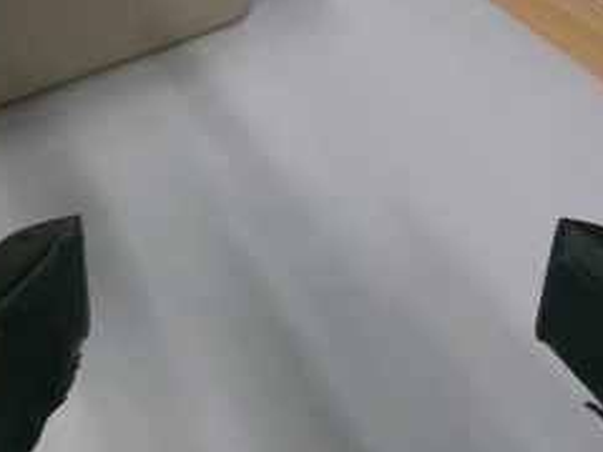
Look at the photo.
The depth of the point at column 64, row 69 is 30 cm.
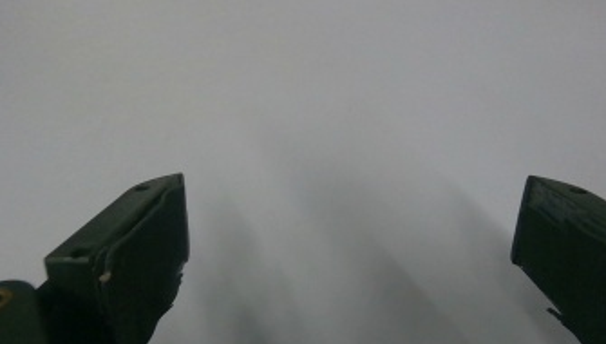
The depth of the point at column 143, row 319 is 7 cm.
